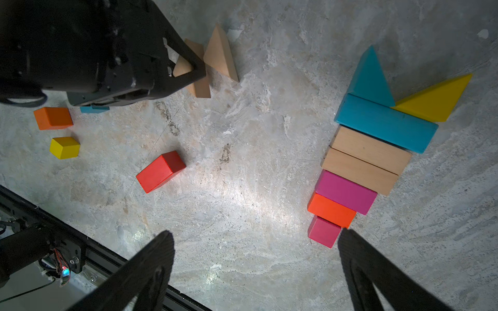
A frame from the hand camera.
Input: I'm wondering whether the wooden block at [358, 172] is less wide than 1 centimeter. Yes or no?
Output: No
Input: Estimate the camera's range to the wooden block at [358, 172]. [centimetres] Tell me briefly.
Output: About 19.6 centimeters from the camera.
